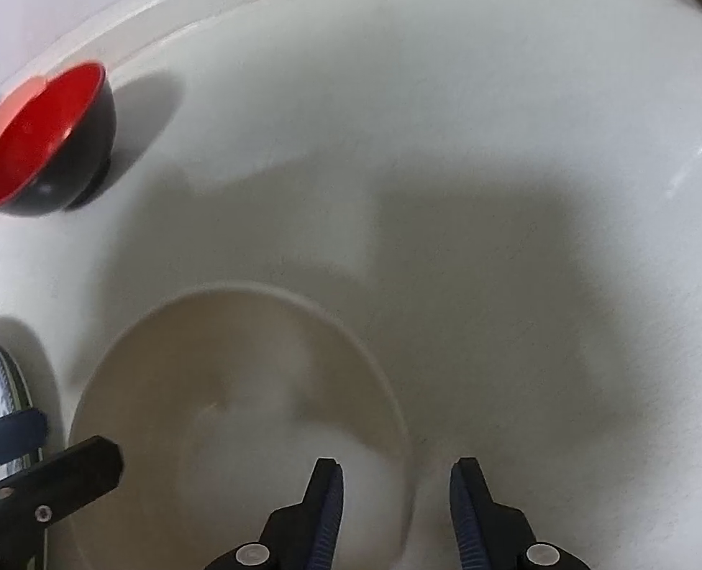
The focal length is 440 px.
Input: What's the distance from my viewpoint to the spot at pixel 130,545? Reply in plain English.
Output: The spot at pixel 130,545 is at a depth of 13.5 cm.
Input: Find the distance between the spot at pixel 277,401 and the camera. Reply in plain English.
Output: From the viewpoint of this photo, the spot at pixel 277,401 is 17.6 cm away.
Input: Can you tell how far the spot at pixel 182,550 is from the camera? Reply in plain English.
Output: The spot at pixel 182,550 sits 15.1 cm from the camera.
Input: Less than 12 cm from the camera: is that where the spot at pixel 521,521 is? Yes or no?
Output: yes
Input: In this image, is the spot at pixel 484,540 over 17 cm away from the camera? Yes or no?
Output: no
